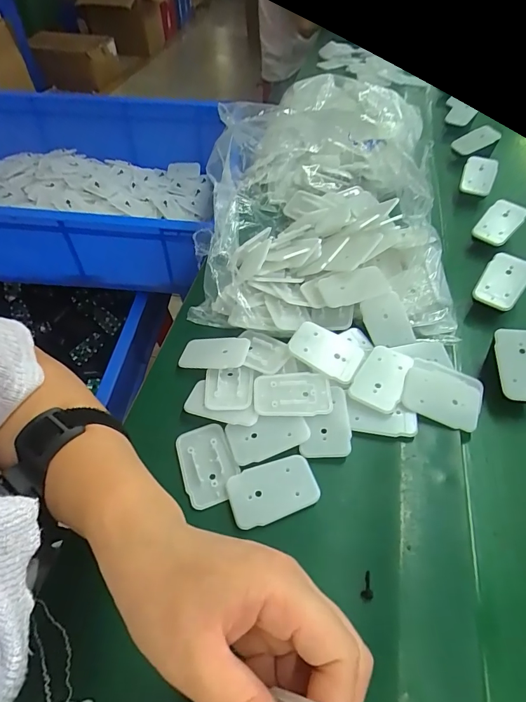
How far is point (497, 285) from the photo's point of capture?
0.418m

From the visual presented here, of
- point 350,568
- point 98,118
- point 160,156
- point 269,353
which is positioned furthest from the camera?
point 160,156

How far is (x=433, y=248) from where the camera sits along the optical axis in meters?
0.399

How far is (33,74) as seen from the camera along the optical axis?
5.394 feet

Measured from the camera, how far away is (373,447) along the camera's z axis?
338 millimetres

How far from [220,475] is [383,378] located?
0.166m

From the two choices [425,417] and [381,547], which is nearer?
[381,547]

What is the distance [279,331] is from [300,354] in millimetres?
38

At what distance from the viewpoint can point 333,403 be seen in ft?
1.160

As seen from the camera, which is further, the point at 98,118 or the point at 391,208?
the point at 98,118

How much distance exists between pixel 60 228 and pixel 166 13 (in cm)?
177.4

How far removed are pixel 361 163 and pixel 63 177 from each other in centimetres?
52.7

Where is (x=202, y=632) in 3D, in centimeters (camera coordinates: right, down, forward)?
(-2.3, 10.7, 15.2)

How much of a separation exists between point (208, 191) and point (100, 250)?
0.828ft

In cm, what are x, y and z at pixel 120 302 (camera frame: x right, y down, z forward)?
(-25.7, -8.6, 72.0)

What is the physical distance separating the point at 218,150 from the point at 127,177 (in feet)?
1.274

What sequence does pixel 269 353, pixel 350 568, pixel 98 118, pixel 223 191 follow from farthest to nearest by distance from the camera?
pixel 98 118 → pixel 223 191 → pixel 269 353 → pixel 350 568

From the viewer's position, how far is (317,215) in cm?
46.3

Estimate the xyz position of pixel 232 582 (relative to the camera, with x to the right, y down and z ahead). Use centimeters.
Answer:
(-1.2, 9.2, 15.8)

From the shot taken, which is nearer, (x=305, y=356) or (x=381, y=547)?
(x=381, y=547)

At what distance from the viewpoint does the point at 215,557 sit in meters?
0.164

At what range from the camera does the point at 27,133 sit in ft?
2.457

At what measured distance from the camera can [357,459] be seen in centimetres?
33.2
